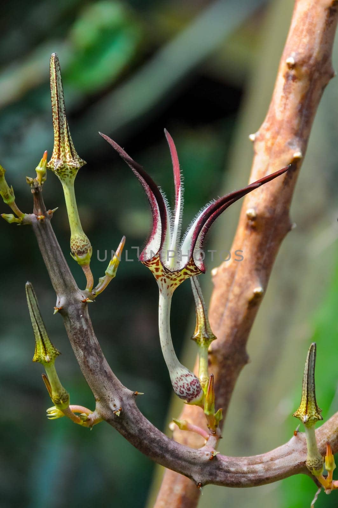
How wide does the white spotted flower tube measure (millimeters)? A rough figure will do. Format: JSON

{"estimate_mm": 41}

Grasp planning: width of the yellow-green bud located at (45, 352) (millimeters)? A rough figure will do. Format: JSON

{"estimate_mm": 5}

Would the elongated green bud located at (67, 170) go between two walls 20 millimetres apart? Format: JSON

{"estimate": true}

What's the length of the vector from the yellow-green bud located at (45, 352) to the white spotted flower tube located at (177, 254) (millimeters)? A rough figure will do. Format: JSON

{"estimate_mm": 39}

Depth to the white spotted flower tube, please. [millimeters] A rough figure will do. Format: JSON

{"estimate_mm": 182}

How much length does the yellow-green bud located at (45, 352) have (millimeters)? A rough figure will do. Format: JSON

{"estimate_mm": 29}

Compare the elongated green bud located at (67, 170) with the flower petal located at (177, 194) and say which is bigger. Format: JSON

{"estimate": "elongated green bud"}

